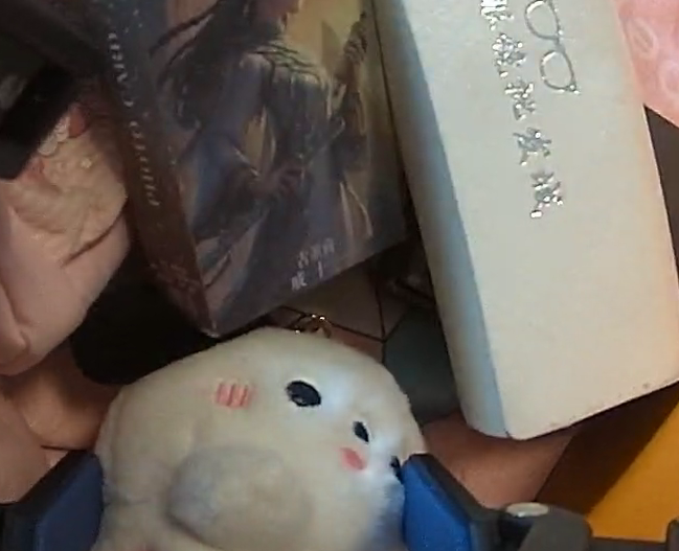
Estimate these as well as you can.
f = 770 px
Based on this photo, what's the distance between point [627, 269] and point [167, 203]? Answer in inches.

I'd say 3.9 in.

How do point [493, 159] and point [246, 391] compare, which is closer to the camera?

Closer: point [246, 391]

Which is nearer in depth, point [627, 269] or point [167, 203]?

The closer one is point [167, 203].

Depth reading at point [403, 443]? Answer in inches.

Looks like 5.8 in.

